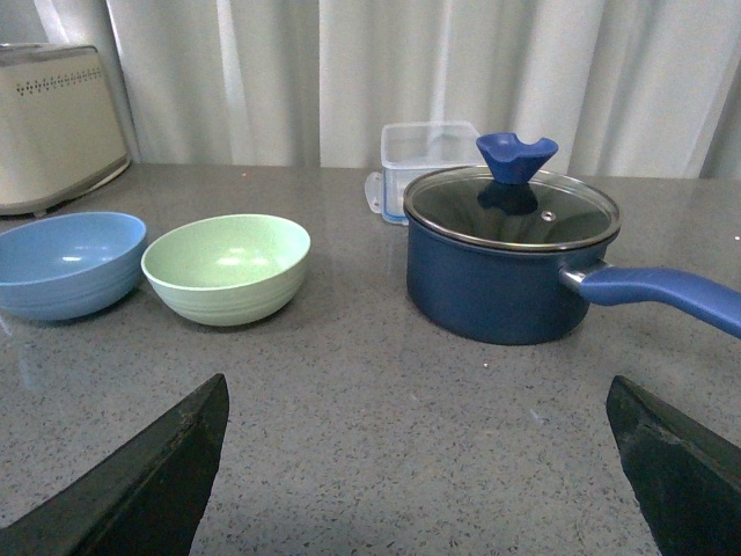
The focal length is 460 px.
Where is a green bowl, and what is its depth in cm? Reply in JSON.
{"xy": [225, 271], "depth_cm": 43.3}
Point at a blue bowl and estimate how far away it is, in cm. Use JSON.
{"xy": [67, 284], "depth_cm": 34.6}
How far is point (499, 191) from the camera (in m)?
0.370
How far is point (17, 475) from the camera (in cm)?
26.2
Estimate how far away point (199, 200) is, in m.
0.642
